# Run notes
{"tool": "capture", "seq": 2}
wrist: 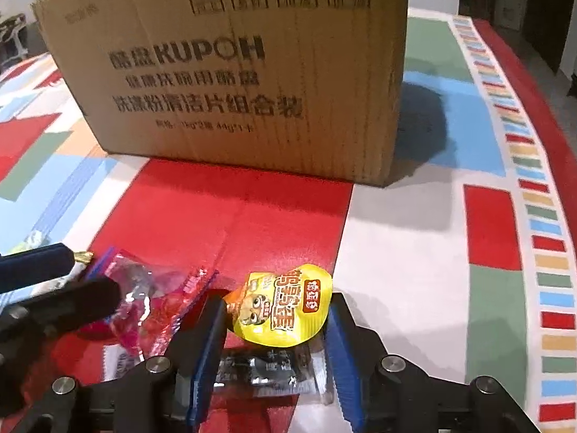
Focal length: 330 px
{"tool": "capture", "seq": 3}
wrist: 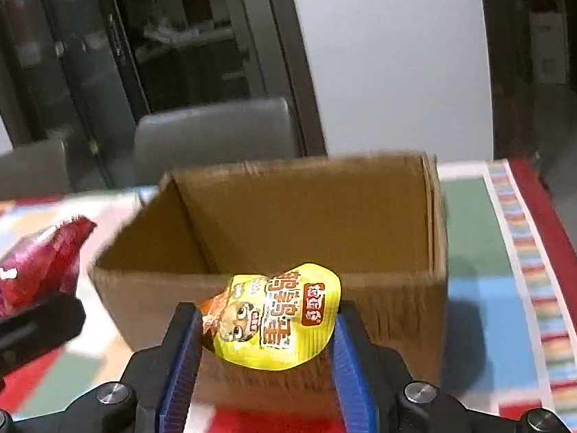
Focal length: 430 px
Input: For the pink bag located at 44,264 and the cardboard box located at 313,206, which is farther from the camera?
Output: the cardboard box
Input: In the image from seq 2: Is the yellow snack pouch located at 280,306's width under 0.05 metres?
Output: yes
